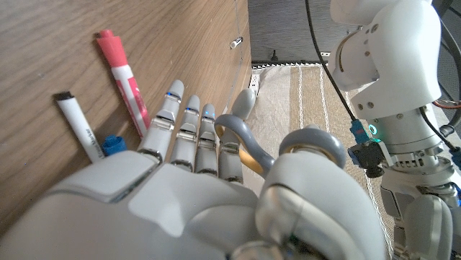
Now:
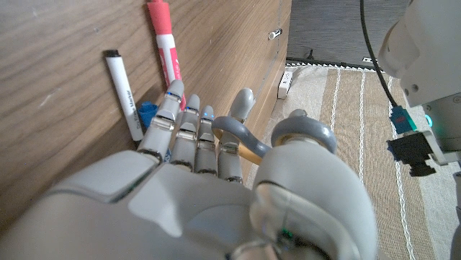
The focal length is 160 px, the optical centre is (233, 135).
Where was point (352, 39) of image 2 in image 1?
[308, 37]
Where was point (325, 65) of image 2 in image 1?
[287, 64]
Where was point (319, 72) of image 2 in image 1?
[283, 71]
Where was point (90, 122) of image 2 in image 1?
[47, 170]
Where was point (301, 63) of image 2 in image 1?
[266, 65]
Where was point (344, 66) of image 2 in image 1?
[304, 63]
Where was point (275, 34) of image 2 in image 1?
[236, 42]
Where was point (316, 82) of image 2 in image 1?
[282, 81]
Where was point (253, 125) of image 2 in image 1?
hidden
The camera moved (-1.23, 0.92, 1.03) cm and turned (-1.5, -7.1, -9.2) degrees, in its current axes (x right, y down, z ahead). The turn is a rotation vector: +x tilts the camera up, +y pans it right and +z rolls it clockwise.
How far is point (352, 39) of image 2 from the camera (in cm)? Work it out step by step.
Match in image 1: (308, 37)
Lens distortion: small, but non-square pixels can throw off triangulation
Estimated depth ≈ 164.8 cm
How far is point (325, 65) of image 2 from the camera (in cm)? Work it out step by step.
Match in image 1: (287, 64)
Lens distortion: small, but non-square pixels can throw off triangulation
Estimated depth ≈ 92.8 cm
